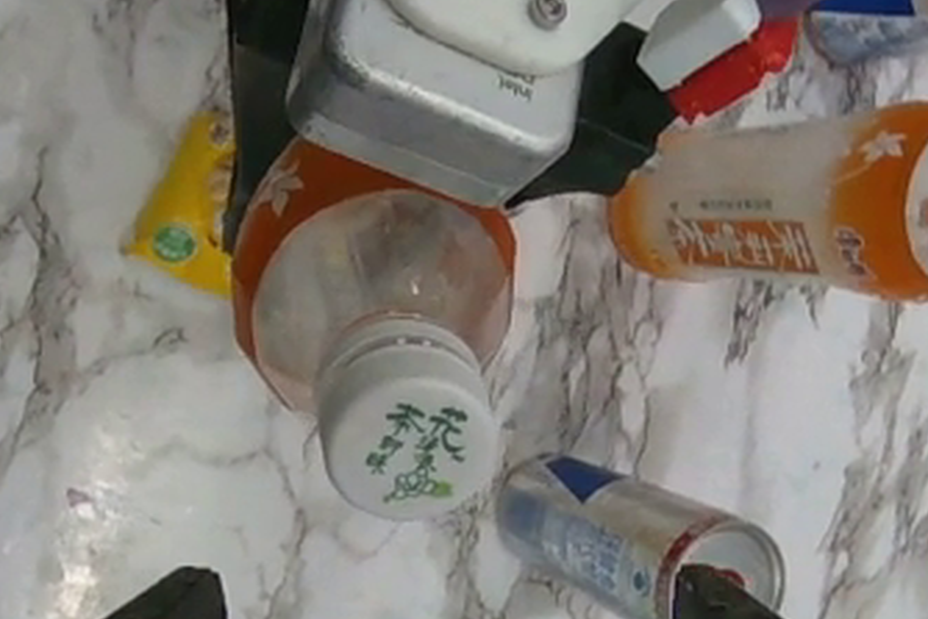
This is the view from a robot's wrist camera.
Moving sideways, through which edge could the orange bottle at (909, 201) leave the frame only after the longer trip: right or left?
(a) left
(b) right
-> a
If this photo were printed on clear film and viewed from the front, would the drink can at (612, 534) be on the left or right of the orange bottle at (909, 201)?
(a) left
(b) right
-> a
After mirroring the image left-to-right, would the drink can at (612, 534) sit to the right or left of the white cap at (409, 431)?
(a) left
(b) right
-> a
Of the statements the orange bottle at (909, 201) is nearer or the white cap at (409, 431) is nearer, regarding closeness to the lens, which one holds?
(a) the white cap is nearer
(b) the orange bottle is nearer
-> a
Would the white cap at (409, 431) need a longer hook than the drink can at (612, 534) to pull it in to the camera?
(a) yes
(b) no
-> b
